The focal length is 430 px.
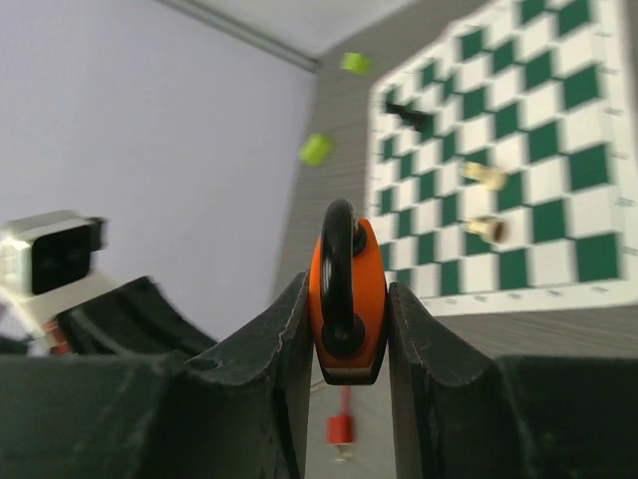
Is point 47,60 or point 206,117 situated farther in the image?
point 206,117

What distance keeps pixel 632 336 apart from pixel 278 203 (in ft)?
2.290

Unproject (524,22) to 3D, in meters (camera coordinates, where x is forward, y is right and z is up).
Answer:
(0.408, 0.205, 0.216)

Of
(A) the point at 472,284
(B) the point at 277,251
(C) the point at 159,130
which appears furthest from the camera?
(B) the point at 277,251

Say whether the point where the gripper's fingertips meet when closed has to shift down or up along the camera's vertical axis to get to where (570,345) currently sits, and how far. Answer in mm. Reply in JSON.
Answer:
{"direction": "down", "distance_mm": 64}

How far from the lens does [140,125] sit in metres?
0.761

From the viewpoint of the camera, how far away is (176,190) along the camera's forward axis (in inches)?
31.38

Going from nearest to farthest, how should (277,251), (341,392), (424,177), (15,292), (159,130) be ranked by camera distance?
(15,292) → (424,177) → (341,392) → (159,130) → (277,251)

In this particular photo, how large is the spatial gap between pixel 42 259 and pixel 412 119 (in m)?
0.394

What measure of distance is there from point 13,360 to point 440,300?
43.2 centimetres

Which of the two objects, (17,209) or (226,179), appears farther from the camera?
(226,179)

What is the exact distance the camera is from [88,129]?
2.386 feet

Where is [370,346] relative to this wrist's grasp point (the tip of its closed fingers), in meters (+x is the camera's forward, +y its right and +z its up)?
(-0.028, 0.003, -0.013)

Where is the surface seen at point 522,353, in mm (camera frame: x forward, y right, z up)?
(346, 172, -96)

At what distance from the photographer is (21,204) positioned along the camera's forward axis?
2.276 ft

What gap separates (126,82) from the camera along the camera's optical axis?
2.452 ft

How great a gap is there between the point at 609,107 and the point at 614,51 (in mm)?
48

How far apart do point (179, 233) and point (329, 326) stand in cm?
73.2

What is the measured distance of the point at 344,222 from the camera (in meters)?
0.120

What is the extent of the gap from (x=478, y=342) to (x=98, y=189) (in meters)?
0.643

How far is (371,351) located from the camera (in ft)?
0.398

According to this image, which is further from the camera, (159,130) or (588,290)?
(159,130)

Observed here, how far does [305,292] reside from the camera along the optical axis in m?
0.128

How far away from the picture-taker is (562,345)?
31.7 cm

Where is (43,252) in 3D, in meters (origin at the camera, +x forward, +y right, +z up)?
(0.264, -0.158, -0.008)

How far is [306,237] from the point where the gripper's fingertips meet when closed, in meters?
0.584

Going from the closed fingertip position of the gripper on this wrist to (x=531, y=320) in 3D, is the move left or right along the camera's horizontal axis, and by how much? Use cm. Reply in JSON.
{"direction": "right", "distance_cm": 16.6}
